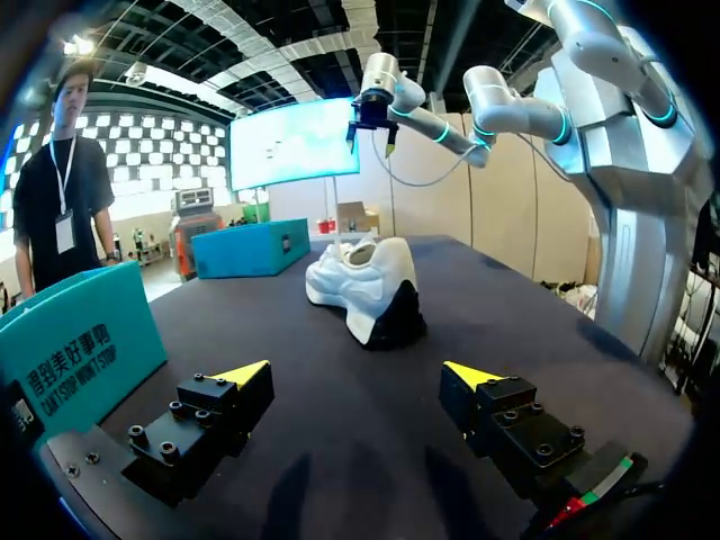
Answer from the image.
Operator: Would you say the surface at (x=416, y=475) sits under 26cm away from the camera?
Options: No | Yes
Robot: Yes
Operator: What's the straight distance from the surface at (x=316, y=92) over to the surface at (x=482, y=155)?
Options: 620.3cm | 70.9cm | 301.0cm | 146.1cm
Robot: 620.3cm
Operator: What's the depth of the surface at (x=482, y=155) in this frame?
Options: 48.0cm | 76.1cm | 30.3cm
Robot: 76.1cm
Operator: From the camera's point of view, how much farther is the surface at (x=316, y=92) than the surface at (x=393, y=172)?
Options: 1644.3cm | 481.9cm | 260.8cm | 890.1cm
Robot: 260.8cm
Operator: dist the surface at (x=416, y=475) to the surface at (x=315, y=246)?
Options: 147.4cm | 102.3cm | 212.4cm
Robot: 102.3cm
